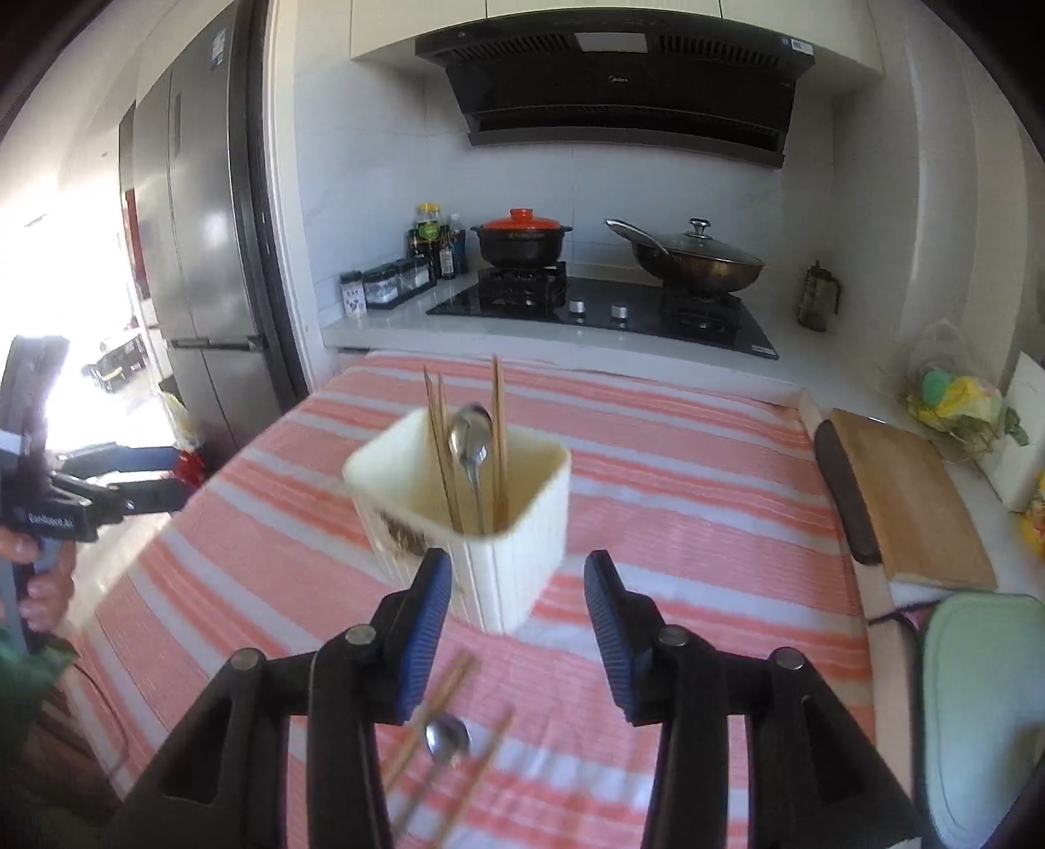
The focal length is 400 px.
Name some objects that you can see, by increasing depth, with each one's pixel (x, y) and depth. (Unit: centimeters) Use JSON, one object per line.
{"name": "silver metal spoon", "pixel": [448, 742], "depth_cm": 22.6}
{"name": "wooden chopstick", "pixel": [464, 663], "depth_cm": 29.4}
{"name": "wooden chopstick", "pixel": [501, 501], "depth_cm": 33.5}
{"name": "white plastic container", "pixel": [393, 481], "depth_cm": 35.9}
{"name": "silver metal spoon", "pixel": [470, 430], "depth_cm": 36.1}
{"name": "wooden chopstick", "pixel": [436, 406], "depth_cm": 37.7}
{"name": "black pot with red lid", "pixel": [522, 240], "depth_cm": 82.1}
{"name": "spice jar", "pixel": [351, 285], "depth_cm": 82.7}
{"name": "spice jar", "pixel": [380, 283], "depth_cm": 88.1}
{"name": "black gas stove", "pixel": [548, 294], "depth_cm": 88.6}
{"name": "spice jar", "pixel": [404, 267], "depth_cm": 94.7}
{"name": "spice jar", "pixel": [421, 270], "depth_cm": 102.6}

